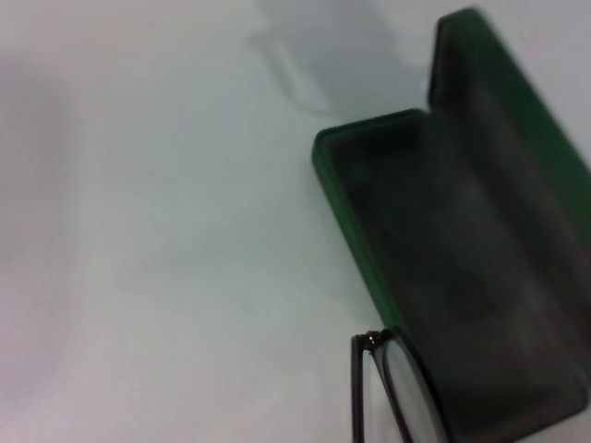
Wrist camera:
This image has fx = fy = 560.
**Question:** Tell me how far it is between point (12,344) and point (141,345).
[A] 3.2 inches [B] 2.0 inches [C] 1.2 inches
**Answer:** [B] 2.0 inches

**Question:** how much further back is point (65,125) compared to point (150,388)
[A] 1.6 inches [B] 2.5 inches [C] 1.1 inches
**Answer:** [A] 1.6 inches

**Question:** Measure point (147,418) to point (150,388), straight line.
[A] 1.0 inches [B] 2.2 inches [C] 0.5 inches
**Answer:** [C] 0.5 inches

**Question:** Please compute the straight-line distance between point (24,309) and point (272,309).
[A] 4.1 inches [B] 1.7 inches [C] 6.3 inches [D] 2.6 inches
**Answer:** [A] 4.1 inches

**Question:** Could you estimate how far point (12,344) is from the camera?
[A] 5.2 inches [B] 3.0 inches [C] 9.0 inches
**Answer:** [C] 9.0 inches

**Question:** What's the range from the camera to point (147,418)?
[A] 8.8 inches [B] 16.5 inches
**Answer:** [A] 8.8 inches

